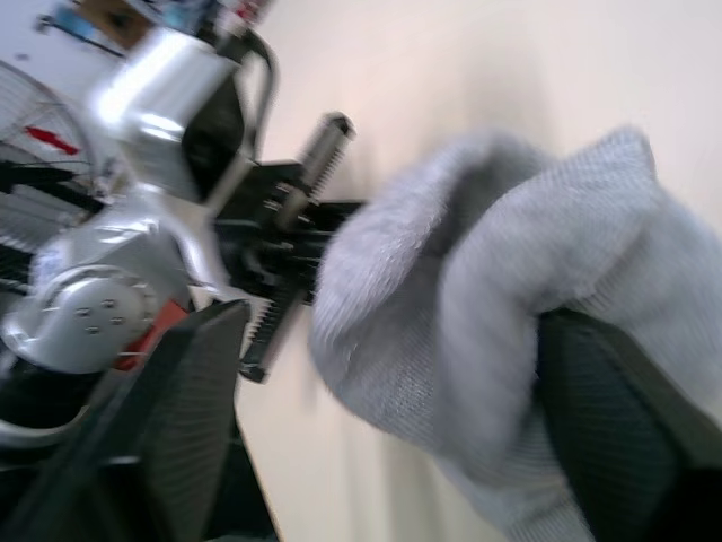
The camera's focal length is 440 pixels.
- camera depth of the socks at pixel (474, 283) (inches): 3
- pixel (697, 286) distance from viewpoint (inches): 4
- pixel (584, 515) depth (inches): 3
